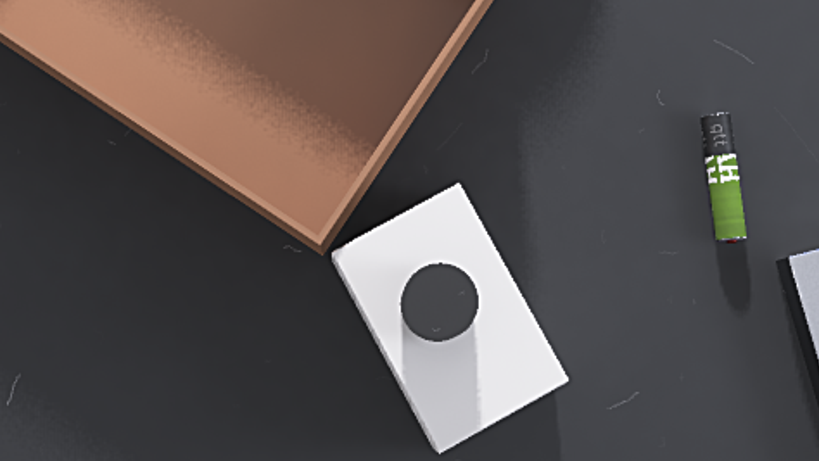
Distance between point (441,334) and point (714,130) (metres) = 0.133 m
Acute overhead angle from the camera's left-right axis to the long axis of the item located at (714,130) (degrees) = 85 deg
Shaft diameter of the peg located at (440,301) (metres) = 0.024 m
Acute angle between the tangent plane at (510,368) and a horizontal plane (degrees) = 0 deg
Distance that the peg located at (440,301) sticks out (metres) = 0.021 m
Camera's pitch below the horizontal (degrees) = 84 deg
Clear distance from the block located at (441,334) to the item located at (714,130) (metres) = 0.073 m
